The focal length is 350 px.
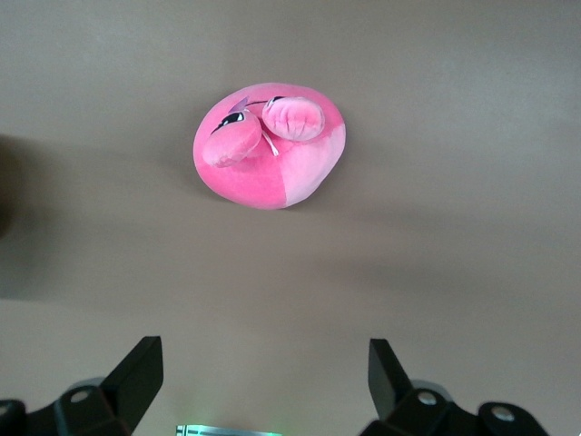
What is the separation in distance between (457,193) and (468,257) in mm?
110

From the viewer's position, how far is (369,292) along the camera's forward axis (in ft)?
1.86

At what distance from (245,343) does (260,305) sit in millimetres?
78

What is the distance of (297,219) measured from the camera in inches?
20.80

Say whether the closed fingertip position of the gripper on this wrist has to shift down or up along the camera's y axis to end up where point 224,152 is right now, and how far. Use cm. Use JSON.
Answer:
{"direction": "up", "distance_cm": 11.7}

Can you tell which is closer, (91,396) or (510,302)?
(91,396)

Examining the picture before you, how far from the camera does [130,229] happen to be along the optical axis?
0.53 meters

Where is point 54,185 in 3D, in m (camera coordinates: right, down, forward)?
(-0.346, -0.049, 0.504)

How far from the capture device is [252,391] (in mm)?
620

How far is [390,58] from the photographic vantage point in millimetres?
466

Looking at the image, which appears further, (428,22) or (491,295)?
(491,295)

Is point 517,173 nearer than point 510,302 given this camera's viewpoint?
Yes

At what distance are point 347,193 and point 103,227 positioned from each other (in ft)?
1.21

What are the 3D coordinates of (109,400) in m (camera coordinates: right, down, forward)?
(-0.060, 0.059, 0.114)

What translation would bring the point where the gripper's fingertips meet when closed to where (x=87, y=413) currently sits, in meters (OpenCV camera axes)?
(-0.048, -0.005, -0.065)

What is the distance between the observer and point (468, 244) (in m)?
0.55

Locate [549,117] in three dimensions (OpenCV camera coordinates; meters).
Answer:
(0.366, -0.145, 0.495)

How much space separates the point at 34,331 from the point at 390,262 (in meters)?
0.59

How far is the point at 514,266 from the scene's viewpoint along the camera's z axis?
0.56 metres

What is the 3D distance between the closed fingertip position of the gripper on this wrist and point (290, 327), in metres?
0.44

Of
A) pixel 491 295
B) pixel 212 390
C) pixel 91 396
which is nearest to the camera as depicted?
pixel 91 396

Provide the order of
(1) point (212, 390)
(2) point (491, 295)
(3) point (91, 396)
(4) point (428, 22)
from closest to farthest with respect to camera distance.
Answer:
1. (3) point (91, 396)
2. (4) point (428, 22)
3. (2) point (491, 295)
4. (1) point (212, 390)

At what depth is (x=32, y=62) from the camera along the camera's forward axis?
45.6cm

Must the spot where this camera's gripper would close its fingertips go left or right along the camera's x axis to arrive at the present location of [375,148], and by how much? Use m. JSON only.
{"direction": "right", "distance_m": 0.128}

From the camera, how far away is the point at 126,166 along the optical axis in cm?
49.9

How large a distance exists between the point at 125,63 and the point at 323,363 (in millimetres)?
552

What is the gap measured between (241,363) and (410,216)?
1.229 ft
